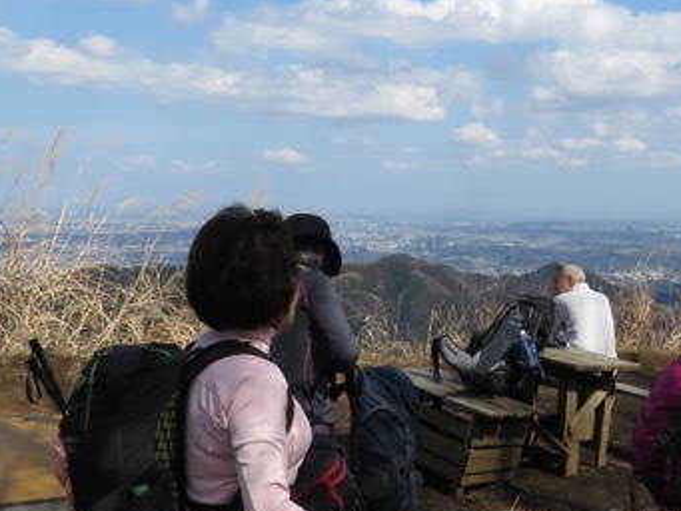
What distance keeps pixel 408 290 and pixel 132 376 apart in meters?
11.0

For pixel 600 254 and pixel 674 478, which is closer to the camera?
pixel 674 478

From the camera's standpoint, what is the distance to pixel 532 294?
705cm

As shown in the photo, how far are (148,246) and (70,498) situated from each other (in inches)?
276

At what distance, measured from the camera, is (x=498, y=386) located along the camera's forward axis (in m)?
6.45

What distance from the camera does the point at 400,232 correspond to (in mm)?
36094

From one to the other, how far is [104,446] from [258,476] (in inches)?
12.0

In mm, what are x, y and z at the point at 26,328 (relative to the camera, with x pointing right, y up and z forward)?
(-2329, -561, 8251)

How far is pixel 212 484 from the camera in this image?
212 cm

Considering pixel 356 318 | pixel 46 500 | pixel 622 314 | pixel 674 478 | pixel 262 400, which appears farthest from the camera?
pixel 622 314

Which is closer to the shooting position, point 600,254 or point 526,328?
point 526,328

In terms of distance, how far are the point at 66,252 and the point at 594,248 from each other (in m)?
29.7

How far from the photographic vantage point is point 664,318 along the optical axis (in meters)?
11.7

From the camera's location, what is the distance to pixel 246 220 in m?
2.21

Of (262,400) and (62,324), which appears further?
(62,324)

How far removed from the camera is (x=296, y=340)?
3384 mm

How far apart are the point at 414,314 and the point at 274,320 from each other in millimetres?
9246

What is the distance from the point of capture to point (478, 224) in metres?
59.5

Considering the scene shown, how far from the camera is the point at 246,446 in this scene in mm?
2030

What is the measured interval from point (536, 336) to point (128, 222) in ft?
12.9

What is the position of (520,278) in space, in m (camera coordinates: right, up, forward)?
(2.26, -0.29, 12.72)

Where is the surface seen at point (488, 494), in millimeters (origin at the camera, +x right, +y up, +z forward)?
(881, -1427, 6032)

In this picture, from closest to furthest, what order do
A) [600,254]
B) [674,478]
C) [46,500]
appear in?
[674,478], [46,500], [600,254]
